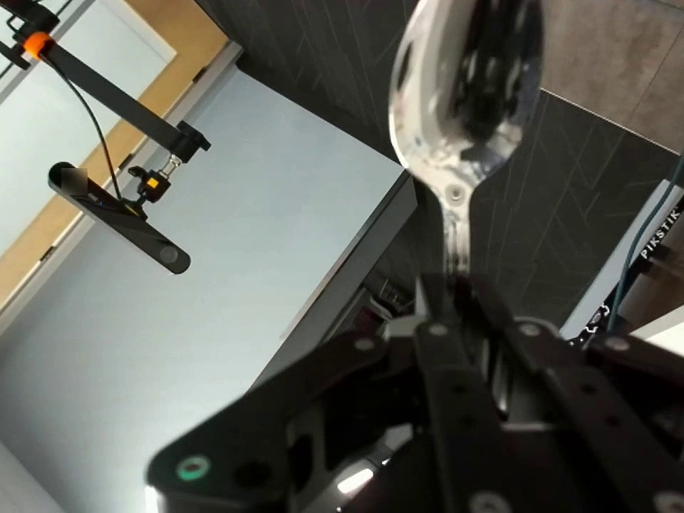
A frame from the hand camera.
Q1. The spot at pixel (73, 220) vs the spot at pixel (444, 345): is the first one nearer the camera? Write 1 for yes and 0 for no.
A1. 0

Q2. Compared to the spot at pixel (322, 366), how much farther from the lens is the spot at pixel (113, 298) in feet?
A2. The spot at pixel (113, 298) is farther by 10.2 feet.

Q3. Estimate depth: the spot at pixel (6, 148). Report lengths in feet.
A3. It's 9.6 feet away.

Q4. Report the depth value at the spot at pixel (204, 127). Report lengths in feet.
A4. The spot at pixel (204, 127) sits about 11.3 feet away.

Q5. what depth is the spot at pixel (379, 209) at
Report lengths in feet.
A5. That's 10.1 feet.

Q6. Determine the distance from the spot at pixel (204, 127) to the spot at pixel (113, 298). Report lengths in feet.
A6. I'd say 4.0 feet.

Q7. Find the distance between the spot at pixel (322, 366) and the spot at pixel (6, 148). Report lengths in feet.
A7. Somewhere around 11.3 feet.

